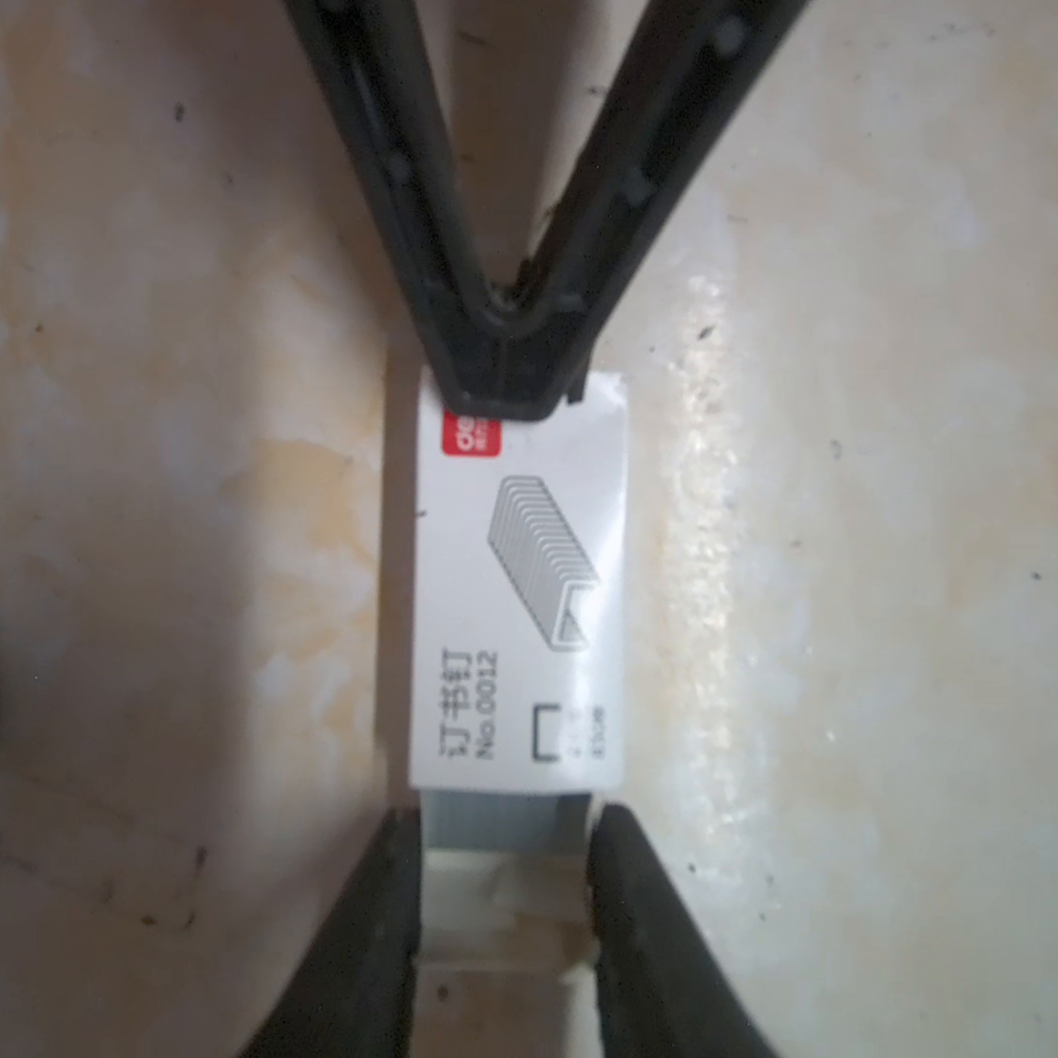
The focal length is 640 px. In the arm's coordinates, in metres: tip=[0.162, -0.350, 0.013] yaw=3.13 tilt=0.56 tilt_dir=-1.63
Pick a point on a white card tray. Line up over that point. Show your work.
White card tray: at (498, 913)
Spot straight below the gripper: (501, 851)
Offset right in the picture ≈ 0.000 m
Offset up in the picture ≈ -0.005 m
Picture right, in the arm's axes = (cos(yaw), sin(yaw)) = (cos(3.13), sin(3.13)) = (-1.000, 0.012)
Picture up, in the arm's axes = (-sin(yaw), cos(yaw)) = (-0.012, -1.000)
Move = offset right * picture right + offset up * picture up = 0.000 * (-1.000, 0.012) + (-0.005) * (-0.012, -1.000) = (0.000, 0.005) m
Goal = tip + move = (0.162, -0.350) + (0.000, 0.005) = (0.162, -0.345) m
Distance to move = sqrt(0.000^2 + 0.005^2) = 0.005 m
Lined up to begin with (within 0.02 m)? 0.005 < 0.02, so yes
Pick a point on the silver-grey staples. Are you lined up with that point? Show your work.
Silver-grey staples: at (498, 821)
Spot straight below the gripper: (501, 851)
Offset right in the picture ≈ 0.000 m
Offset up in the picture ≈ 0.006 m
Picture right, in the arm's axes = (cos(yaw), sin(yaw)) = (cos(3.13), sin(3.13)) = (-1.000, 0.012)
Picture up, in the arm's axes = (-sin(yaw), cos(yaw)) = (-0.012, -1.000)
Move = offset right * picture right + offset up * picture up = 0.000 * (-1.000, 0.012) + 0.006 * (-0.012, -1.000) = (0.000, -0.006) m
Goal = tip + move = (0.162, -0.350) + (0.000, -0.006) = (0.162, -0.356) m
Distance to move = sqrt(0.000^2 + (-0.006)^2) = 0.006 m
Lined up (within 0.02 m)? 0.006 < 0.02, so yes
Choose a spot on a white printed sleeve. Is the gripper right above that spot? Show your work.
White printed sleeve: at (527, 584)
Spot straight below the gripper: (501, 851)
Offset right in the picture ≈ 0.004 m
Offset up in the picture ≈ 0.037 m
Picture right, in the arm's axes = (cos(yaw), sin(yaw)) = (cos(3.13), sin(3.13)) = (-1.000, 0.012)
Picture up, in the arm's axes = (-sin(yaw), cos(yaw)) = (-0.012, -1.000)
Move = offset right * picture right + offset up * picture up = 0.004 * (-1.000, 0.012) + 0.037 * (-0.012, -1.000) = (-0.004, -0.037) m
Goal = tip + move = (0.162, -0.350) + (-0.004, -0.037) = (0.158, -0.387) m
Distance to move = sqrt((-0.004)^2 + (-0.037)^2) = 0.037 m
Lined up (within 0.02 m)? 0.037 >= 0.02, so no
